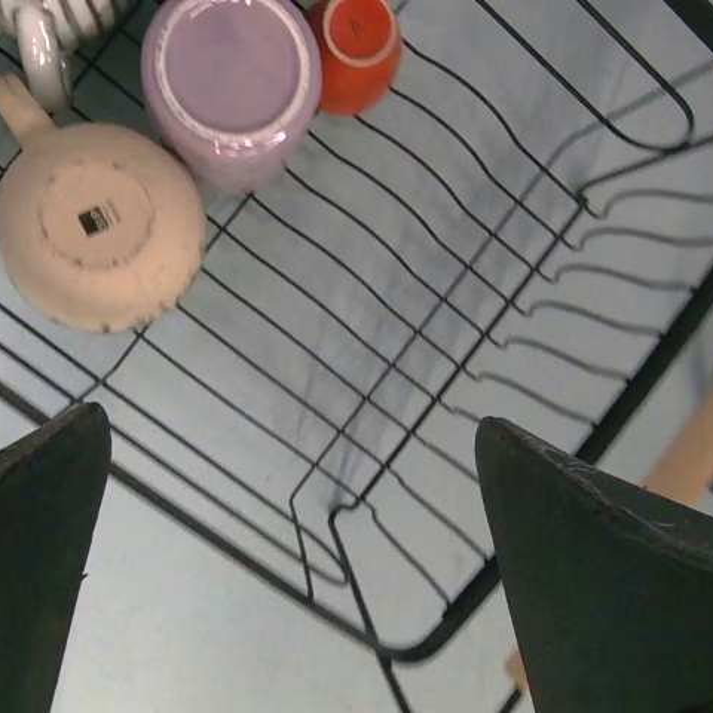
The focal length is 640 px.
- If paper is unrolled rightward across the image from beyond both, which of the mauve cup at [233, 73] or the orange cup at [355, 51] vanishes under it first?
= the mauve cup
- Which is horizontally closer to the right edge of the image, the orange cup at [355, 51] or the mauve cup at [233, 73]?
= the orange cup
